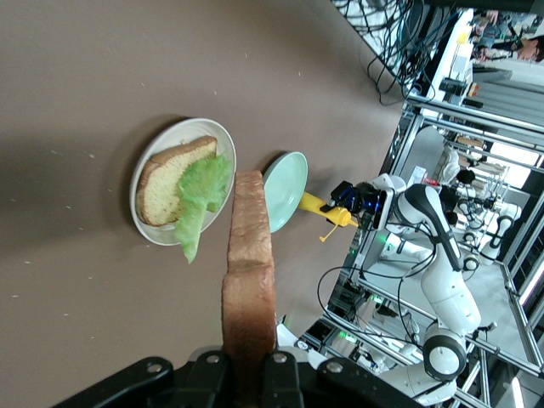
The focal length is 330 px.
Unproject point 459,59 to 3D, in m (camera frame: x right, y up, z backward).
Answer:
(1.198, 0.962, -2.121)

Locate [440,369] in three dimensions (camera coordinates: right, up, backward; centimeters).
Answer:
(51.5, -50.3, -101.5)

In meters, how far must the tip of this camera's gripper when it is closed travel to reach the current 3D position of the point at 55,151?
0.297

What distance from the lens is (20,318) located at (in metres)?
0.373

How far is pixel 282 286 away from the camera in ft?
3.539

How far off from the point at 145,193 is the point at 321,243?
3.020ft

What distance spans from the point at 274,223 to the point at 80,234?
461 mm

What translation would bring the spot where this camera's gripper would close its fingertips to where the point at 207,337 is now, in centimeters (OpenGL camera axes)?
(-14.9, -24.4, -61.2)

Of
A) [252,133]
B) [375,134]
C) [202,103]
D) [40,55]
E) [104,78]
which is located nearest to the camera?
[40,55]

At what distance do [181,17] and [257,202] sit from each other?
326 mm

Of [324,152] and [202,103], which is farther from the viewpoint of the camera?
[324,152]

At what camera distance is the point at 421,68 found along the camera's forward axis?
1.265m

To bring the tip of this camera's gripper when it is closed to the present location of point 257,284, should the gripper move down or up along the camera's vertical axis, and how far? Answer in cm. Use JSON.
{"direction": "up", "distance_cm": 3.4}

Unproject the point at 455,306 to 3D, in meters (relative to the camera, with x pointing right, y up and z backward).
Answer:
(0.569, -0.312, -1.033)

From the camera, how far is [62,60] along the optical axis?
30.6cm

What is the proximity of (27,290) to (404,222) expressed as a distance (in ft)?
2.618

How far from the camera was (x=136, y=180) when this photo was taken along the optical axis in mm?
400

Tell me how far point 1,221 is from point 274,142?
46.8 cm

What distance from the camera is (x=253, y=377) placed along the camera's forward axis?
0.118 m

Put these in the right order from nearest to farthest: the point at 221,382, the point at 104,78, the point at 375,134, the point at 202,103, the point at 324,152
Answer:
1. the point at 221,382
2. the point at 104,78
3. the point at 202,103
4. the point at 324,152
5. the point at 375,134

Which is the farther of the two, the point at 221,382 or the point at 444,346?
the point at 444,346

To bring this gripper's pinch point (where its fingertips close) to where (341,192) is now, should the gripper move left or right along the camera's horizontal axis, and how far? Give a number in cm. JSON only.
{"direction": "right", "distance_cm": 17.7}

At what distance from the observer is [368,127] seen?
116.1cm

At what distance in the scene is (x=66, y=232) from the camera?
1.242 feet

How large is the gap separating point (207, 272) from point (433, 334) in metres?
0.830

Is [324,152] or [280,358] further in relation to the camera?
[324,152]

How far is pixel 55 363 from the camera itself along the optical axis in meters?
0.438
